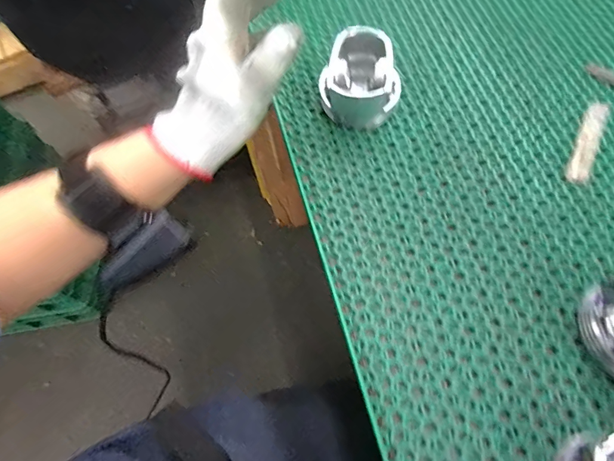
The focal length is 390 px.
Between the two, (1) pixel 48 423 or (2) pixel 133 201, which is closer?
(2) pixel 133 201

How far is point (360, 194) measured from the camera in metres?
0.343

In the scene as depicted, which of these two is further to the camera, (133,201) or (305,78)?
(305,78)

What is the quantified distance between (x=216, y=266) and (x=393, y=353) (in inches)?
32.90

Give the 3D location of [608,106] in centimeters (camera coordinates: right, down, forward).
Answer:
(29.3, -12.1, 36.2)

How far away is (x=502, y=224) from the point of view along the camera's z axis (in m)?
0.320

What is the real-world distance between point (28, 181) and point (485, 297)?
338 millimetres

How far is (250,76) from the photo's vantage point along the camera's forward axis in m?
0.270

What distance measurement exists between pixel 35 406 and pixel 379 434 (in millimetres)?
950

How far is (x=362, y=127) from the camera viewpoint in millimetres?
371

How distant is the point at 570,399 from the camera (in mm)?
263

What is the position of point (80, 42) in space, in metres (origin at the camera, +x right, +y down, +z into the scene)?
(-0.441, -0.370, 0.800)

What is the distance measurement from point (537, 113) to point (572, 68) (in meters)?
0.078

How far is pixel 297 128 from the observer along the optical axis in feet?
1.233

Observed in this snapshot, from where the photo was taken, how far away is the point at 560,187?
33.0cm

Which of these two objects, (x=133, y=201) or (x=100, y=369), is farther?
(x=100, y=369)

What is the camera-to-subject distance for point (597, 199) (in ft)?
1.061

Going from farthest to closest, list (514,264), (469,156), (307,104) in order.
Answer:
(307,104) > (469,156) > (514,264)

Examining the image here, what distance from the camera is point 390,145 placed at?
36.3cm

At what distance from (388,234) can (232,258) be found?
0.790 m

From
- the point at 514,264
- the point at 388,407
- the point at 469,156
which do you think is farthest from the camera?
the point at 469,156

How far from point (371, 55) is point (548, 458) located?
1.175 ft

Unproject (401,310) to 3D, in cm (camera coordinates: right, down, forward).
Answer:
(7.3, 6.2, 29.7)
